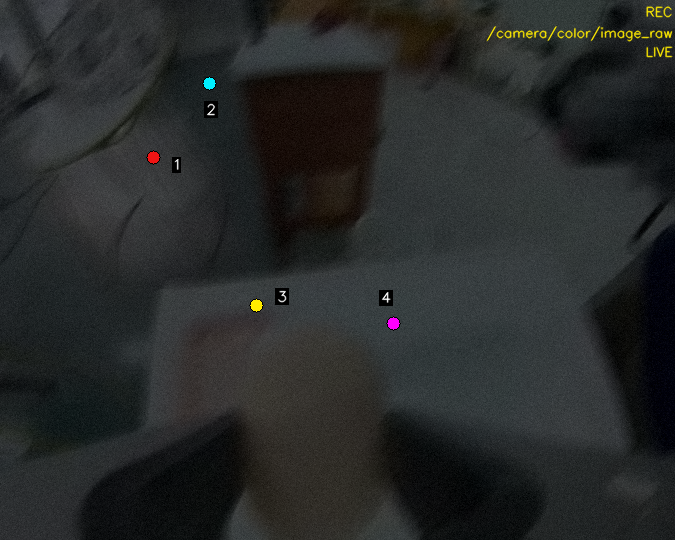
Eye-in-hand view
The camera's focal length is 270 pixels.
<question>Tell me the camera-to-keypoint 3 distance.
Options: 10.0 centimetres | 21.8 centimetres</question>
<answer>21.8 centimetres</answer>
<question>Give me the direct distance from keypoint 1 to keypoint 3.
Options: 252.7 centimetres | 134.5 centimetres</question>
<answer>134.5 centimetres</answer>
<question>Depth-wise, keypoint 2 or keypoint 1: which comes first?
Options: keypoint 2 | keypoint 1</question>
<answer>keypoint 1</answer>
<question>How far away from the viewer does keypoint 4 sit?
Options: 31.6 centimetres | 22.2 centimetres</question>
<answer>22.2 centimetres</answer>
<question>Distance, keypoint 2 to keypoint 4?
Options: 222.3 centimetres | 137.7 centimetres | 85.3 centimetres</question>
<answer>222.3 centimetres</answer>
